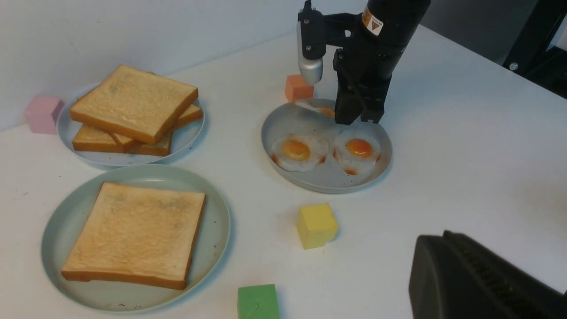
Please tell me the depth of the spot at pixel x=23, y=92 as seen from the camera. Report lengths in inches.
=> 20.5 in.
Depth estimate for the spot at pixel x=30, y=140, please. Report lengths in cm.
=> 52.0 cm.
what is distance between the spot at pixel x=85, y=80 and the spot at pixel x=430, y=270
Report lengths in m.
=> 0.584 m.
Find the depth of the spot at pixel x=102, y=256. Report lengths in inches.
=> 14.8 in.
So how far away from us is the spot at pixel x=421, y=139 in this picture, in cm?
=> 60.6 cm.
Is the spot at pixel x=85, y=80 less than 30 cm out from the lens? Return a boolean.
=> False
